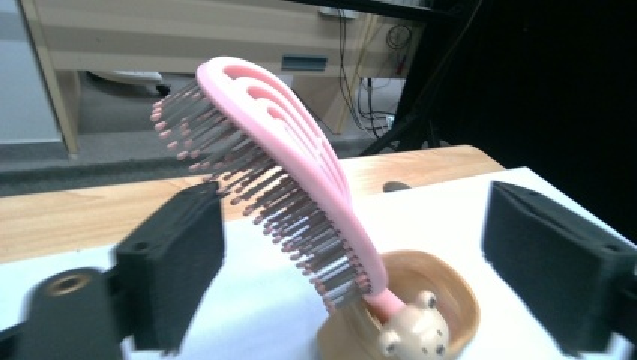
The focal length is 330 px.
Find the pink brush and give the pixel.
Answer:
(301, 186)

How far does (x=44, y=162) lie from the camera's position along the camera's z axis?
1.143 meters

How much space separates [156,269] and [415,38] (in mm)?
1751

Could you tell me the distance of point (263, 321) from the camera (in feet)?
0.770

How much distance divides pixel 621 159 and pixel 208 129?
1.328 m

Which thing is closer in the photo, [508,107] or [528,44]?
[528,44]

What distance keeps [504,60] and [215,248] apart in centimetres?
152.0

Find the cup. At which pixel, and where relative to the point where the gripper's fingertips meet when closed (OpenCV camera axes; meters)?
[443, 299], offset (0.072, 0.070, 0.098)

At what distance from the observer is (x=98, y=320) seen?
4.9 centimetres

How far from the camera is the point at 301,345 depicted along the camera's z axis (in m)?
0.227

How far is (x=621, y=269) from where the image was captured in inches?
2.37

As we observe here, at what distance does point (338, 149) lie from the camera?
166.7 centimetres

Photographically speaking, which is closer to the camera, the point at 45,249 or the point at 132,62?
the point at 45,249

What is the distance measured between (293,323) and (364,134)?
1.659 m

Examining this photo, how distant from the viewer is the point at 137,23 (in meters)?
1.061

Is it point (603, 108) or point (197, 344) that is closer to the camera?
point (197, 344)

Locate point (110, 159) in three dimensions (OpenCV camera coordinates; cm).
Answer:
(-79.6, -7.9, 123.6)

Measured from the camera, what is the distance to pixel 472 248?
13.72 inches

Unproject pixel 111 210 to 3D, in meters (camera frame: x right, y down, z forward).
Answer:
(-0.195, 0.029, 0.305)
